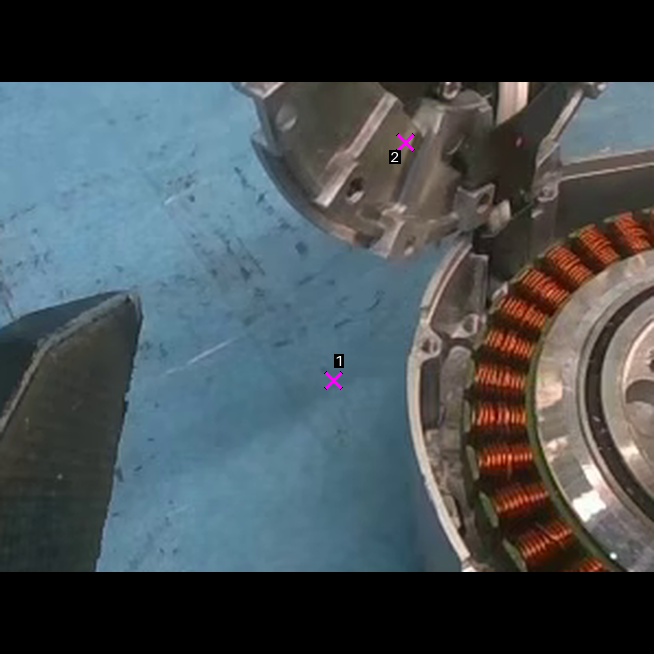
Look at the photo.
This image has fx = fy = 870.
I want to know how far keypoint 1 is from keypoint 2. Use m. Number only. 0.052
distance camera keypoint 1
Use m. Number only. 0.155
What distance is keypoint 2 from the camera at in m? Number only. 0.118
